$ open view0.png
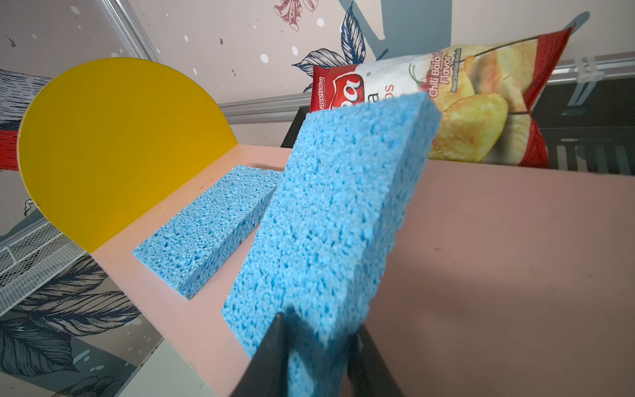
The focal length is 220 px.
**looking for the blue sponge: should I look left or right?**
left

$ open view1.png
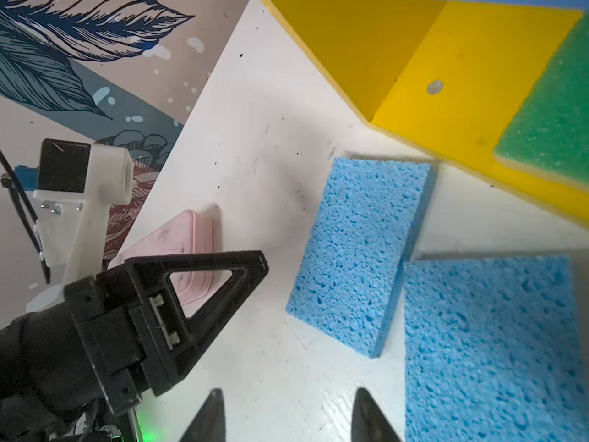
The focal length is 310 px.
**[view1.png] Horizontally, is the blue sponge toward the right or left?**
right

